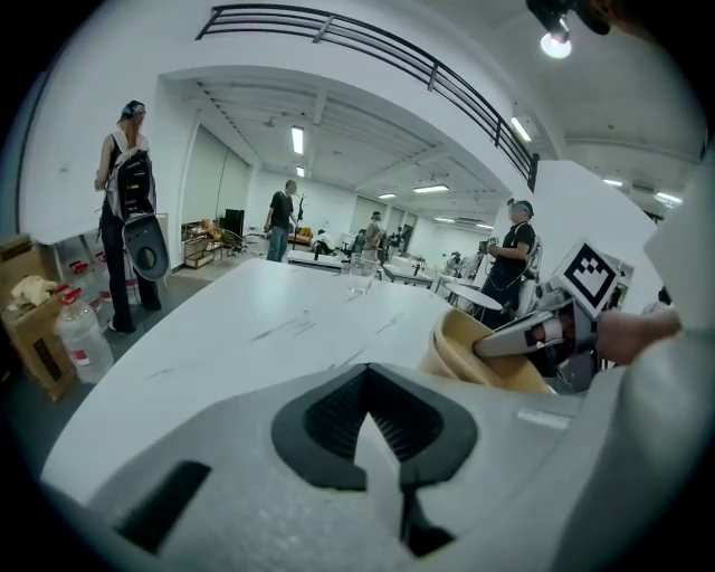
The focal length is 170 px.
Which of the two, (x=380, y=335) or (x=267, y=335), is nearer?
(x=267, y=335)

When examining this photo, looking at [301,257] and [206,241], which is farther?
[206,241]

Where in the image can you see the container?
(454, 349)

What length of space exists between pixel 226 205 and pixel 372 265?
525.8 cm

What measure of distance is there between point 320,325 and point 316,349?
59 millimetres

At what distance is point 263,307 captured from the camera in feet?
0.91

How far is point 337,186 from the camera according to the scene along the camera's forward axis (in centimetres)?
501.4

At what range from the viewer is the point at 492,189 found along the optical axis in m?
2.83

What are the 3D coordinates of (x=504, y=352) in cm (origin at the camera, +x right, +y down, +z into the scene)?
(16.3, 7.8, 15.1)

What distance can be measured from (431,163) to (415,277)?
2.50m

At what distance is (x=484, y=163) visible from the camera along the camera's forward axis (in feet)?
5.92

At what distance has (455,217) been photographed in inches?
186.57

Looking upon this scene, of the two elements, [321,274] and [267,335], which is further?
[321,274]

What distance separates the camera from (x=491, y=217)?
424.9 cm

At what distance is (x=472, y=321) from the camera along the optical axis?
0.19 metres

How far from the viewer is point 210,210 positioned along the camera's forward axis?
2.93 meters

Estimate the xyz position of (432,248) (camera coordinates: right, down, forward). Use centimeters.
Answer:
(238.9, -120.1, 532.7)

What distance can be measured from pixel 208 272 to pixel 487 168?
480.9 cm
